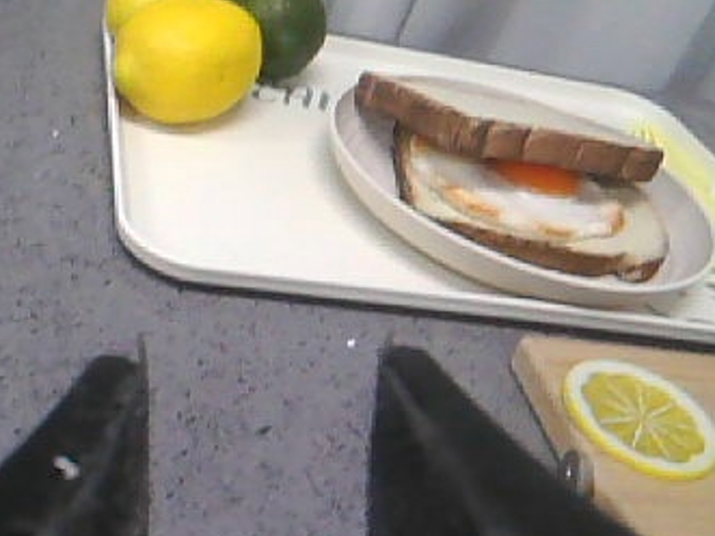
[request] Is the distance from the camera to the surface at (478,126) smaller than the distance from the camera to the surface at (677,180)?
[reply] yes
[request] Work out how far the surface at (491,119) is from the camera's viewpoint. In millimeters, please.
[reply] Its depth is about 486 millimeters.
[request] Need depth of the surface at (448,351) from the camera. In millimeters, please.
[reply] 446 millimeters.
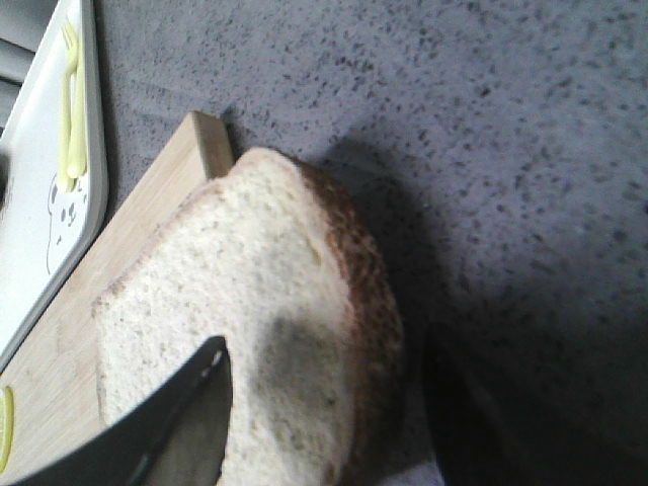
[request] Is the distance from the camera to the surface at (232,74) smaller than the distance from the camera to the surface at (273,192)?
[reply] no
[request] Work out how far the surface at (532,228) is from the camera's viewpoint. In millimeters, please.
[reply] Its depth is about 115 millimeters.
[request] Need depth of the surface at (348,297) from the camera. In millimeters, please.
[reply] 112 millimeters.
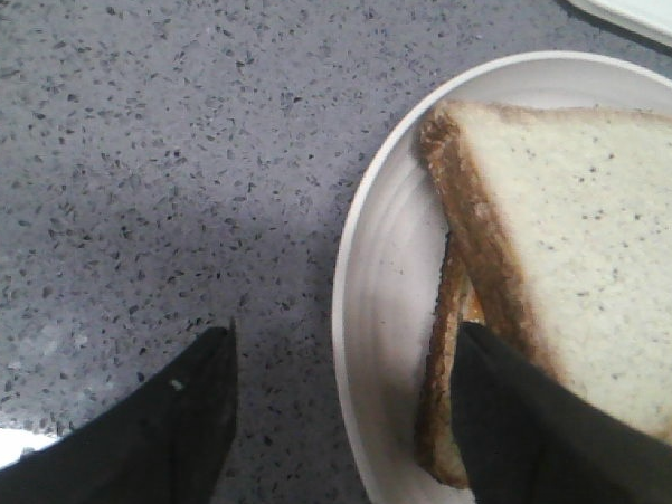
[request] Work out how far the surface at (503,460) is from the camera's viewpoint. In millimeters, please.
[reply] Its depth is about 92 millimeters.
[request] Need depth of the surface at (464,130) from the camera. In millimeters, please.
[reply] 164 millimeters.
